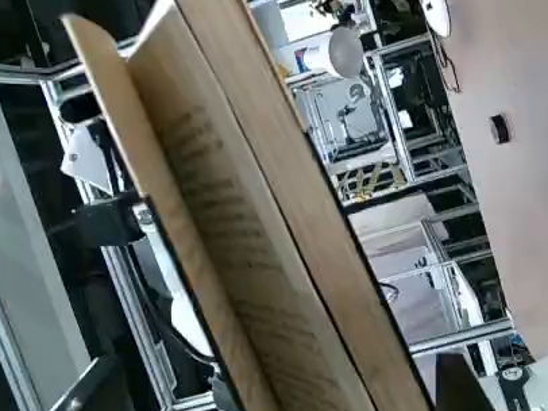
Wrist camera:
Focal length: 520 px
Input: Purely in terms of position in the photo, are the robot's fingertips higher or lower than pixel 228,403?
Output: higher
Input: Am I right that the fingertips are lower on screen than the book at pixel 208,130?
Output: yes
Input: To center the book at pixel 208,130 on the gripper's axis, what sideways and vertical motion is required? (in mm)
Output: 23 millimeters to the left, 67 millimeters up
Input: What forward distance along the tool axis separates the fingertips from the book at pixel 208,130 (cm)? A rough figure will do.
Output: 1 centimeter
